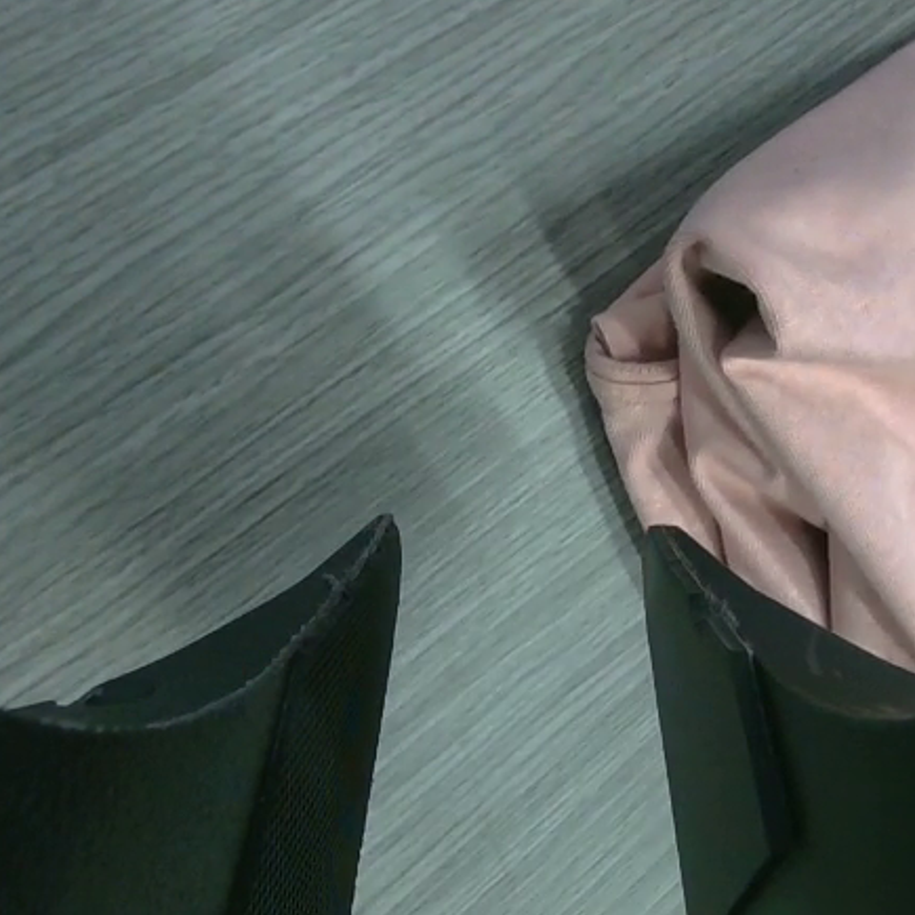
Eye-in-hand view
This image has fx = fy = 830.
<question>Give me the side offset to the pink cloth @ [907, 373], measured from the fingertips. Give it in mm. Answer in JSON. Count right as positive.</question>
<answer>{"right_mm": 79}</answer>
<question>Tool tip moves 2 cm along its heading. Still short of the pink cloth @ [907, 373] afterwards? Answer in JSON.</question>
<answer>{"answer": true}</answer>
